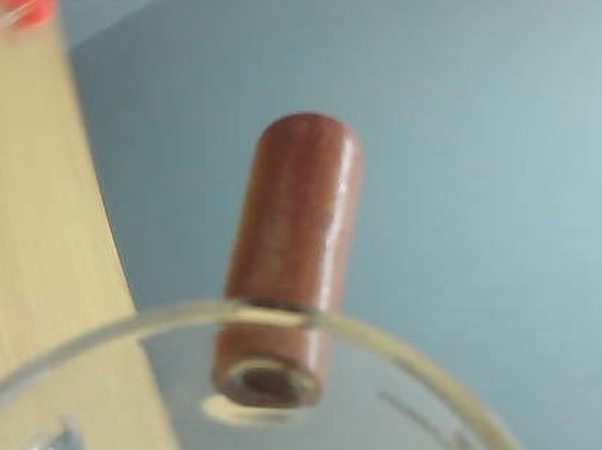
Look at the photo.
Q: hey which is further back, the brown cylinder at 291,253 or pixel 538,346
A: Pixel 538,346.
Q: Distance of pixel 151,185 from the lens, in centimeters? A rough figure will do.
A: About 216 centimeters.
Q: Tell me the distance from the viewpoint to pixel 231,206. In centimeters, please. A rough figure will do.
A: About 200 centimeters.
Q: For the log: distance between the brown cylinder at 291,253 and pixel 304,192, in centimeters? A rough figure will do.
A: About 1 centimeter.
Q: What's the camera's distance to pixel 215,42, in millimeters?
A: About 2301 millimeters.
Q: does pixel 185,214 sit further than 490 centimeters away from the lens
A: No.
